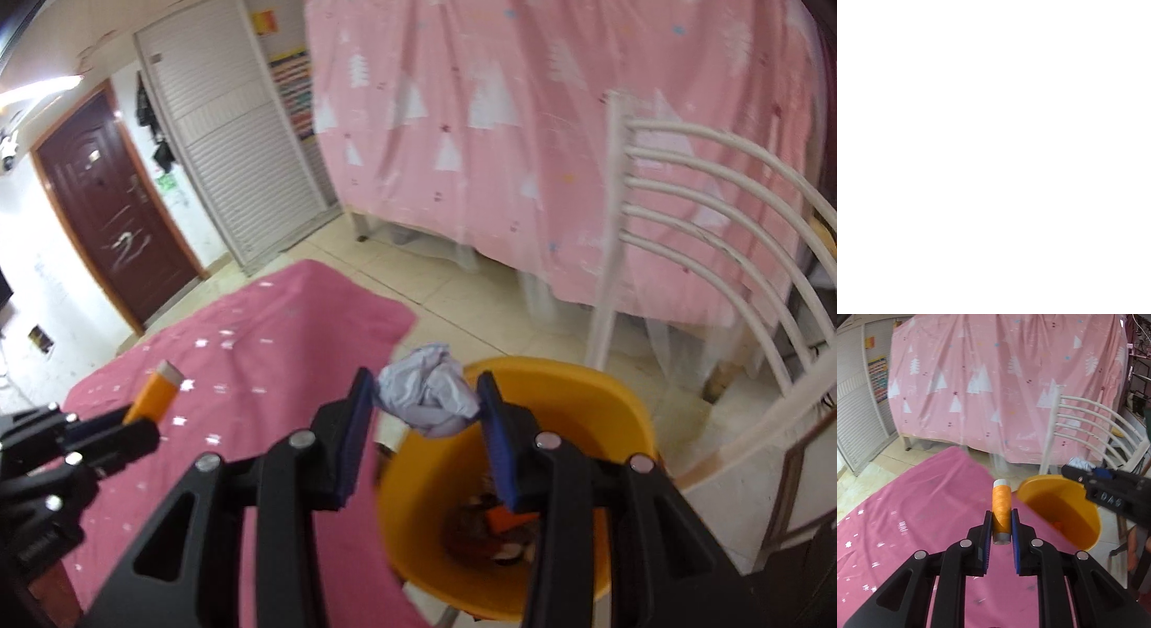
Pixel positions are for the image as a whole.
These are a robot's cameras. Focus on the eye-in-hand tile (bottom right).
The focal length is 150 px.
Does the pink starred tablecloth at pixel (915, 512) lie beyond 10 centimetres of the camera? Yep
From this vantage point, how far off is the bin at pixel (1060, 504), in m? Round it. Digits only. 0.44
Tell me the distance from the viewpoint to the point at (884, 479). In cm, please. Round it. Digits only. 131
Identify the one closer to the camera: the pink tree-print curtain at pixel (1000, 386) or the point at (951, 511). point at (951, 511)
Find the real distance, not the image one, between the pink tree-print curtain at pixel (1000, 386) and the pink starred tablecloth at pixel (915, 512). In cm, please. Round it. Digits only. 92
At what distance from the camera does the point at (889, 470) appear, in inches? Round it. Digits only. 56
